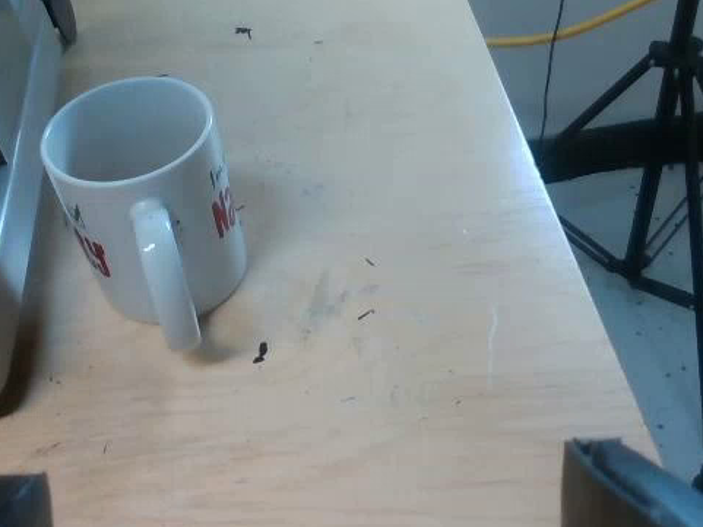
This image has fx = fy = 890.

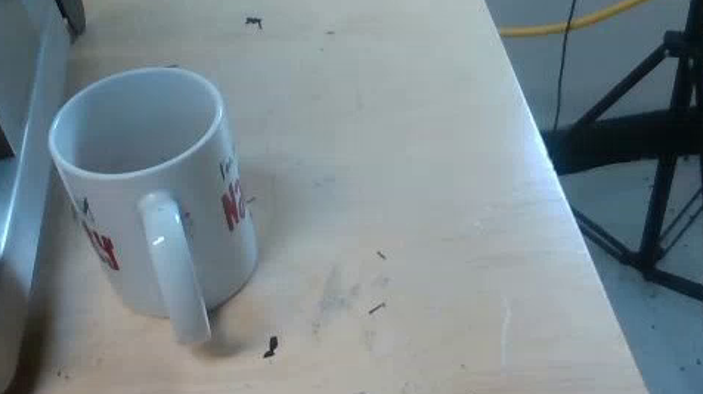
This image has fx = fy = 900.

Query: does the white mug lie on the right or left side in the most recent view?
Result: left
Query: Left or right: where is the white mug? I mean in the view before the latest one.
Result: left
